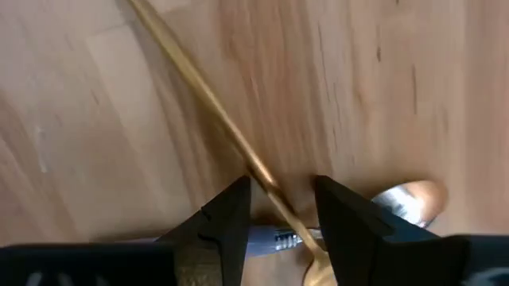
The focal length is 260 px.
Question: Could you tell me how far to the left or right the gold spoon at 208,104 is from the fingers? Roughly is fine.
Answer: 3 cm left

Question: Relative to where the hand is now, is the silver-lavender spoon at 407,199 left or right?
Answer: right

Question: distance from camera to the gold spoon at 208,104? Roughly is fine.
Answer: 10 cm

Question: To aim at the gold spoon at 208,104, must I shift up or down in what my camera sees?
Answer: up

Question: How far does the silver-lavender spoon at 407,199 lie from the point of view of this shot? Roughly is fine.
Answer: 11 cm

